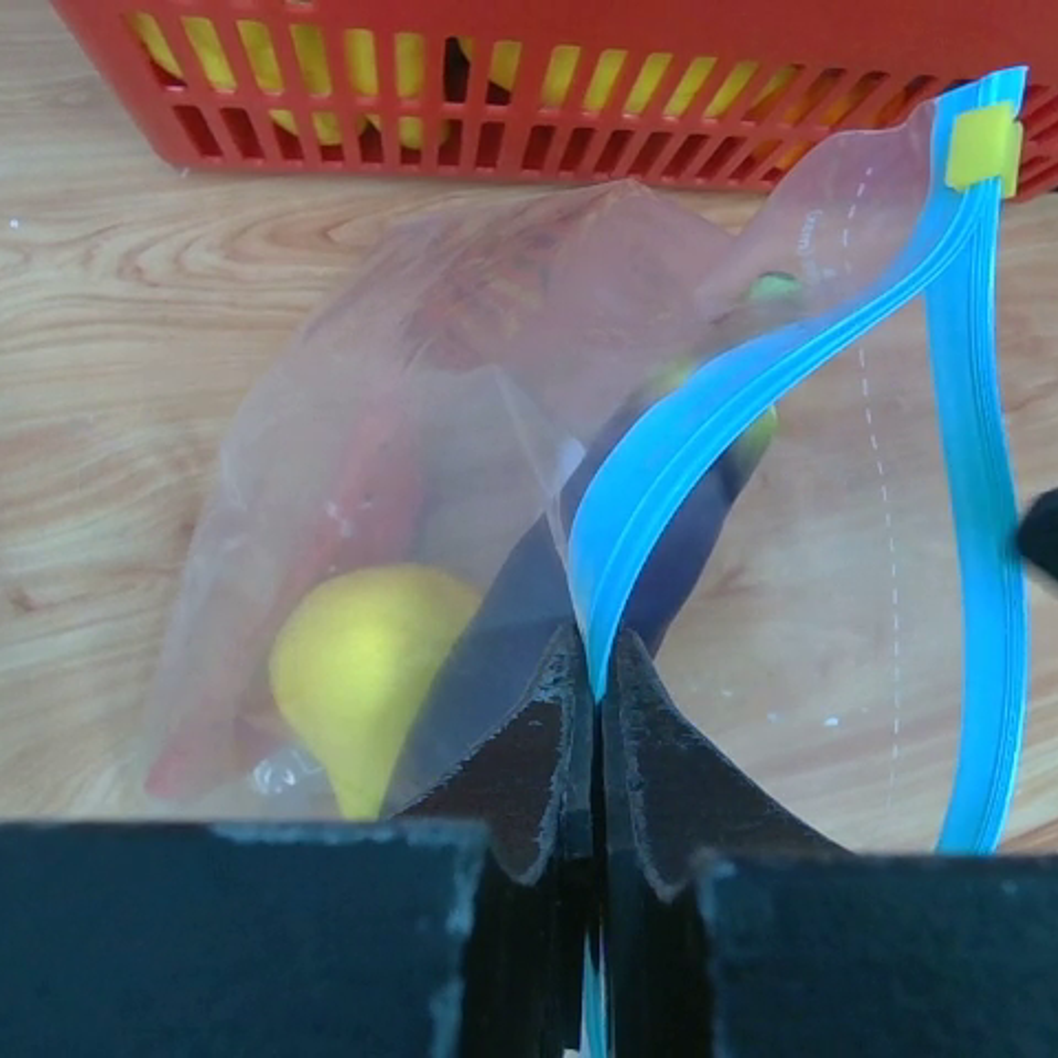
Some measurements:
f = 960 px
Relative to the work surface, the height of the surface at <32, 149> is 0 mm.
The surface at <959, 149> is 237 mm above the work surface.
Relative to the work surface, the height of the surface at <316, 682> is 81 mm.
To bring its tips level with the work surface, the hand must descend 218 mm.
